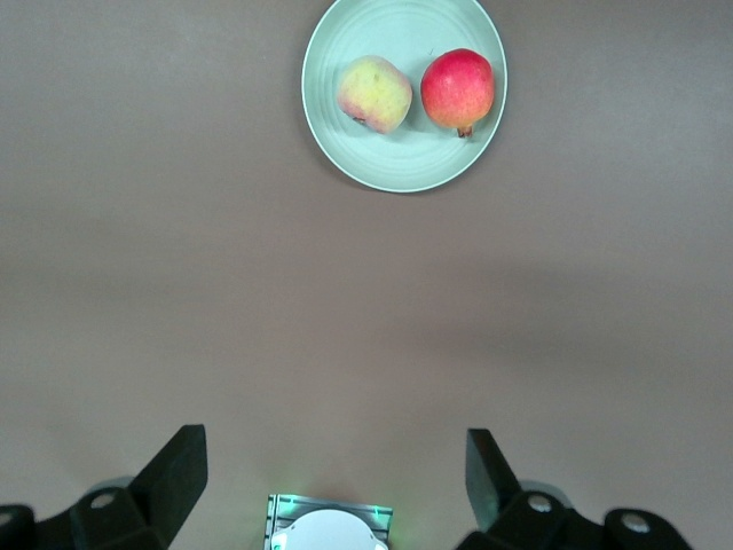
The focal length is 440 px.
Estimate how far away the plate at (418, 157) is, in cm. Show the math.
Real span ≈ 22.6 cm
Opposite edges: (302, 96), (505, 96)
Apparent span = 505 - 302 = 203 px
Distance = focal length × real span / apparent span = 440 × 22.6 / 203 = 49.0 cm
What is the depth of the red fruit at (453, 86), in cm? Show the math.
Real span ≈ 7.7 cm
Opposite edges: (425, 72), (491, 106)
Apparent span = √((491 - 425)² + (106 - 72)²) = 74 px
Distance = focal length × real span / apparent span = 440 × 7.7 / 74 = 45.8 cm
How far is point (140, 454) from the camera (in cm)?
66.2
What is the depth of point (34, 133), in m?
0.525
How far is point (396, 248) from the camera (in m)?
0.565
